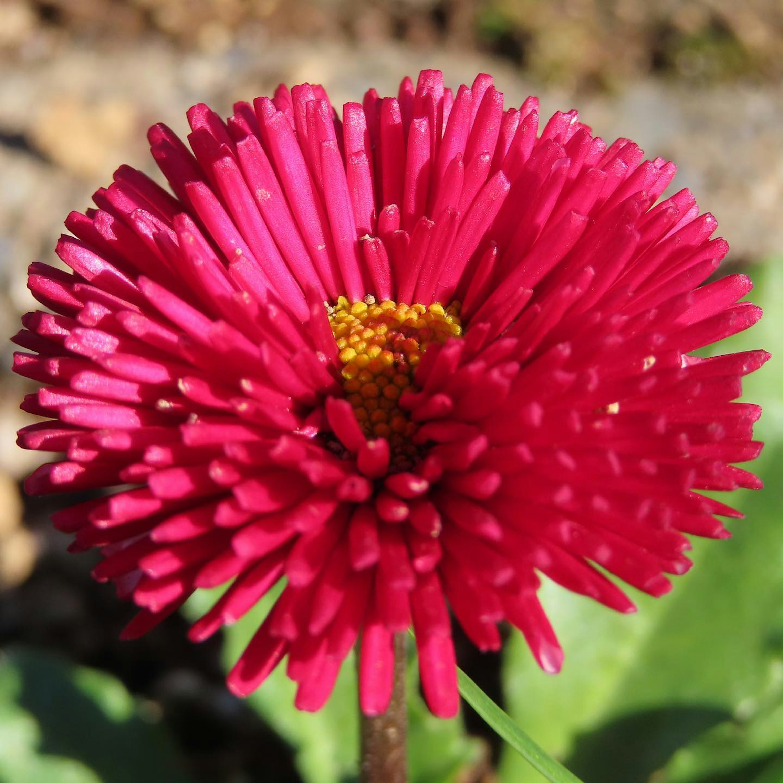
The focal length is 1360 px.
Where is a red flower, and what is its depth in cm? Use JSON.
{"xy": [348, 384], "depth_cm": 7.4}
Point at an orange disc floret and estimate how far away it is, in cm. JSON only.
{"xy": [387, 360], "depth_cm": 7.4}
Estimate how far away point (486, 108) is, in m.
0.075
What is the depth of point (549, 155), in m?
0.072
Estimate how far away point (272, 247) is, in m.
0.075
